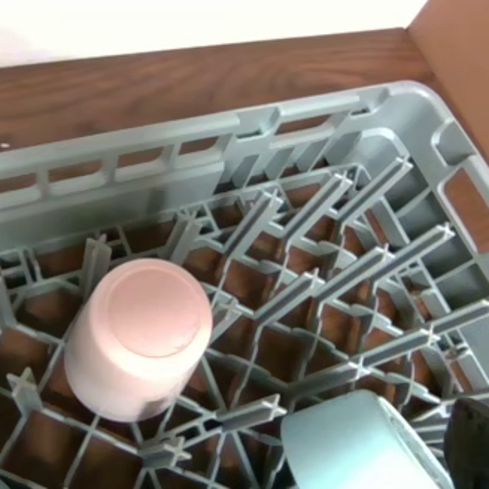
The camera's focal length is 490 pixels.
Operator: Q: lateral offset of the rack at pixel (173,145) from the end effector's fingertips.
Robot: It comes to 1.7 centimeters to the left.
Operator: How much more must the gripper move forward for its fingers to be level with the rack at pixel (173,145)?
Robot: 21.8 centimeters in the pointing direction.
